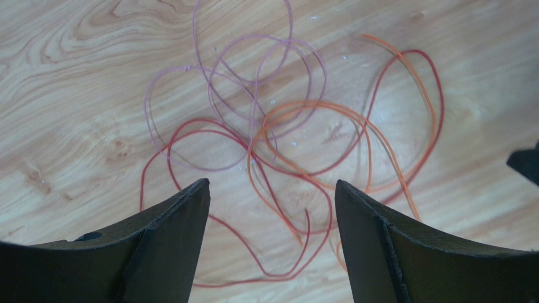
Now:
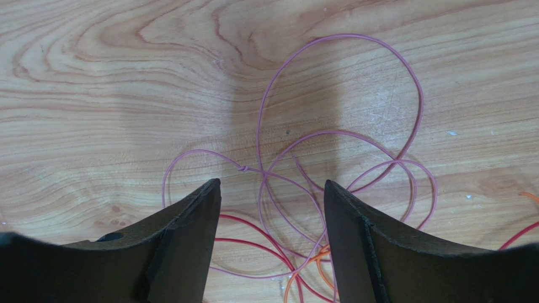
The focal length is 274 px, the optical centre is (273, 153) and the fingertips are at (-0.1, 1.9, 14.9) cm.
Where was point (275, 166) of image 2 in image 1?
[215, 73]
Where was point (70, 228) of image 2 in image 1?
[89, 171]
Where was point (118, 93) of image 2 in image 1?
[106, 55]
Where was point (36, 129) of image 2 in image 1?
[58, 97]
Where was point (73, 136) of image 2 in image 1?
[82, 95]
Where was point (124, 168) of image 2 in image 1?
[119, 108]
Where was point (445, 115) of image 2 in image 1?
[305, 8]
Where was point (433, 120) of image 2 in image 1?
[299, 13]
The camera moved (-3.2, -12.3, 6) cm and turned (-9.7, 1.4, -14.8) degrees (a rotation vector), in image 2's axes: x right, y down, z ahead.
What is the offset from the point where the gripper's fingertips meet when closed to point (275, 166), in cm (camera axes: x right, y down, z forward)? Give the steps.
Match in image 1: (215, 73)
Lens distortion: small
Corrected for the turn = (215, 73) rotated by (9.7, -1.4, 14.8) degrees = (234, 5)
Shift in y = 5 - 166 = -161 px
Pixels from centre = 5 - 153 = -148 px
Depth = (focal length · move down - pixels from centre · move ahead) / shift = (274 · (-12.3) - (-148) · 6) / (-161) = (-3370.2 - (-888)) / (-161) = -2482.2 / (-161) = 15.4 cm
Right of the camera = (x - centre x) · depth / focal length = (275 - 273) · 15.4 / 274 = 0.1 cm
Down from the camera = (y - centre y) · depth / focal length = (166 - 153) · 15.4 / 274 = 0.7 cm
From the fingertips = (right, down, depth) - fingertips = (0.1, 0.7, 15.4) - (-0.1, 1.9, 14.9) = (0.2, -1.2, 0.5) cm
Would closing now pinch that exact spot? maybe
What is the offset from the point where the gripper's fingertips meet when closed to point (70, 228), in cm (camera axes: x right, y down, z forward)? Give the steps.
Match in image 1: (89, 171)
Lens distortion: small
Corrected for the turn = (89, 171) rotated by (9.7, -1.4, 14.8) degrees = (83, 75)
Shift in y = 75 - 228 = -153 px
Pixels from centre = 75 - 153 = -78 px
Depth = (focal length · move down - pixels from centre · move ahead) / shift = (274 · (-12.3) - (-78) · 6) / (-153) = (-3370.2 - (-468)) / (-153) = -2902.2 / (-153) = 19.0 cm
Right of the camera ≈ -14.3 cm
Down from the camera ≈ 5.3 cm
From the fingertips = (right, down, depth) - fingertips = (-14.3, 5.3, 19.0) - (-0.1, 1.9, 14.9) = (-14.2, 3.4, 4.1) cm
Would closing now pinch that exact spot? no
